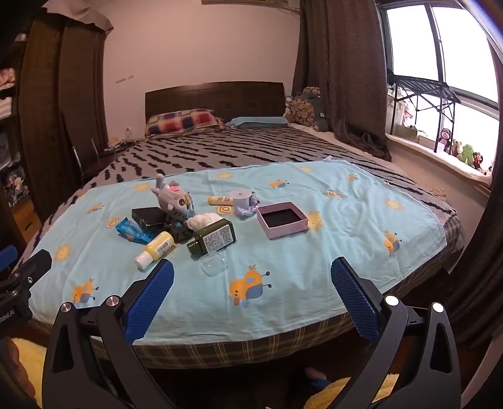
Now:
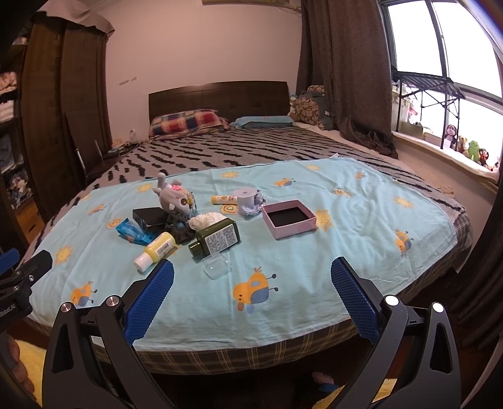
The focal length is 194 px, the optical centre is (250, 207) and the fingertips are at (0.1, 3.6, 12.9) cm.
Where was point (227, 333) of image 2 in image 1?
[223, 326]
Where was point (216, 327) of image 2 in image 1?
[213, 321]
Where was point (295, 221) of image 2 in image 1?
[288, 221]
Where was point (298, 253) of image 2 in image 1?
[289, 252]
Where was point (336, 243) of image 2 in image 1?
[326, 244]
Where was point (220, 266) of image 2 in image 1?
[217, 264]
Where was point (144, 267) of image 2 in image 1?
[144, 265]
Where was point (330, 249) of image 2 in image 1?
[320, 249]
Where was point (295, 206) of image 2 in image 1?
[288, 207]
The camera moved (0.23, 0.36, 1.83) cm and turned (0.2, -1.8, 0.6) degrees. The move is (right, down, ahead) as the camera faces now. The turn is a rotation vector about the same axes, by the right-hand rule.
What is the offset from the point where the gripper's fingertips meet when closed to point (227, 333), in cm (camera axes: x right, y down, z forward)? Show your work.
Match in image 1: (223, 326)
Lens distortion: too large to triangulate
Estimated depth ≈ 20.3 cm
Right of the camera ≈ -2.9 cm
Down from the camera ≈ 15.7 cm
From the fingertips = (right, down, depth) - fingertips = (-2.9, 15.7, 20.3) - (0.1, 3.6, 12.9) = (-3.0, 12.1, 7.4) cm
Between the fingers? no
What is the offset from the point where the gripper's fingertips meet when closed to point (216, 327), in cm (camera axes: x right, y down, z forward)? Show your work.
Match in image 1: (213, 321)
Lens distortion: too large to triangulate
Estimated depth ≈ 20.5 cm
Right of the camera ≈ -4.2 cm
Down from the camera ≈ 14.9 cm
From the fingertips = (right, down, depth) - fingertips = (-4.2, 14.9, 20.5) - (0.1, 3.6, 12.9) = (-4.3, 11.3, 7.6) cm
Between the fingers? no
